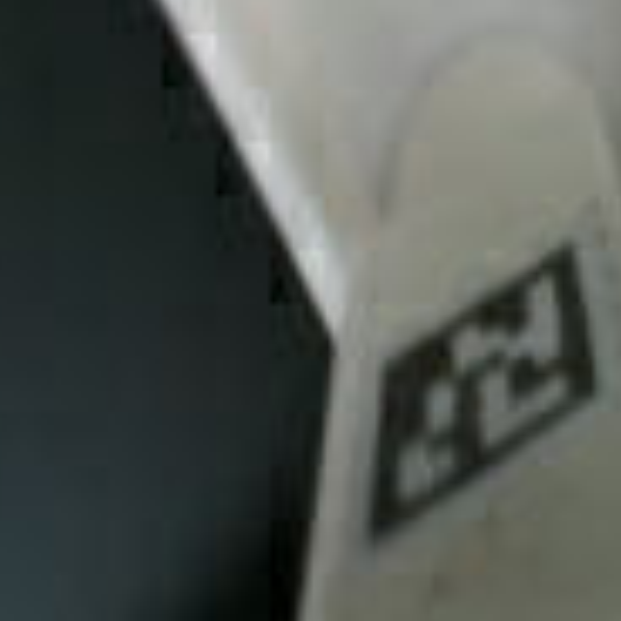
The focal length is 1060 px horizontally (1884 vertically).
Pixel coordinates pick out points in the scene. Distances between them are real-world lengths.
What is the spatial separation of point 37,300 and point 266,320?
32 mm

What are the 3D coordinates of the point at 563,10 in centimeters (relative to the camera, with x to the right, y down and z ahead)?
(3.4, -2.3, 14.2)

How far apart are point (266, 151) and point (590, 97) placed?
42mm

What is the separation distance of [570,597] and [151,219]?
97 millimetres

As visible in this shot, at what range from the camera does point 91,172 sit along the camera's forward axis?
15.6cm

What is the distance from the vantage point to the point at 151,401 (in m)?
0.163

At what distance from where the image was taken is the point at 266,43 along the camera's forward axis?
13.2 centimetres

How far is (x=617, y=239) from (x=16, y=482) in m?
0.102

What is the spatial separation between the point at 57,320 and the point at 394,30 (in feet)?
0.179

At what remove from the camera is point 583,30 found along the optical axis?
0.142 m

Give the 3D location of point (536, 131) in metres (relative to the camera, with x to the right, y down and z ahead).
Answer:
(0.027, -0.012, 0.125)

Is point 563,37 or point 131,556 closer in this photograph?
point 563,37

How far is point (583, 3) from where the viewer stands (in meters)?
0.141

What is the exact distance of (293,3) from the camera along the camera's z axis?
146mm

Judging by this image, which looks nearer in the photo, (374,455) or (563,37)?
(374,455)

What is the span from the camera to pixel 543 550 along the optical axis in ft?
0.248

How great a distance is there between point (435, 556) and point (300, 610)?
8.9 cm

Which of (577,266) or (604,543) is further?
(577,266)

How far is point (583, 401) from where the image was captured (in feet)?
0.275

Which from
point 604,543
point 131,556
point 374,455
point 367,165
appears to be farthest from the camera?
point 131,556

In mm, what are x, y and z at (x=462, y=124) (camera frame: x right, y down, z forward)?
(20, -14, 138)

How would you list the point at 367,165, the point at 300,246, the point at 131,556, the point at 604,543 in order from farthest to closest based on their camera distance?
the point at 131,556, the point at 367,165, the point at 300,246, the point at 604,543

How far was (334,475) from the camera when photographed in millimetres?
99
